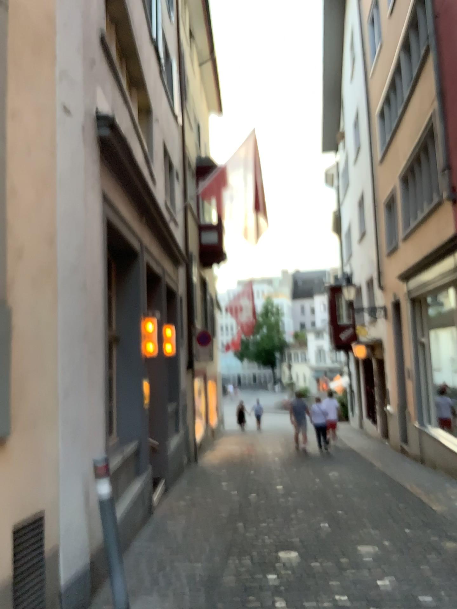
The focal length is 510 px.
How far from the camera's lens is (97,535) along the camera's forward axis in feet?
11.8

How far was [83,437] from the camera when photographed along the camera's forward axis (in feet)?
12.3

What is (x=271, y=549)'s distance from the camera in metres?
4.37

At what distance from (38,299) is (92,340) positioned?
1.11m

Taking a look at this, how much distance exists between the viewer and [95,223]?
4.34 meters

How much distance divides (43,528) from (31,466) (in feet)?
1.32

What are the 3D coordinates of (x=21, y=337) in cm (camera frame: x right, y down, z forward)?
(-117, 23, 291)

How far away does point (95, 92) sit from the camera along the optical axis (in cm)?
438

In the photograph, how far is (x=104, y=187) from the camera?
15.7ft

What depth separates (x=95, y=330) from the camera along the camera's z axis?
4.25 m

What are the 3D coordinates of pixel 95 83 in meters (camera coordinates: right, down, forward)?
(-1.13, -1.83, 4.38)

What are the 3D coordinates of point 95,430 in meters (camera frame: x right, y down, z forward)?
(-1.05, 1.06, 4.09)

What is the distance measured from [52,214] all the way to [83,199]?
2.23ft

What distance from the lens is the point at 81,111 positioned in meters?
3.92

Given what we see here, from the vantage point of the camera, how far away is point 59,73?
11.6ft

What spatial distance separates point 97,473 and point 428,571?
2542 millimetres

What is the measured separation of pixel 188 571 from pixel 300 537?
1.06 meters
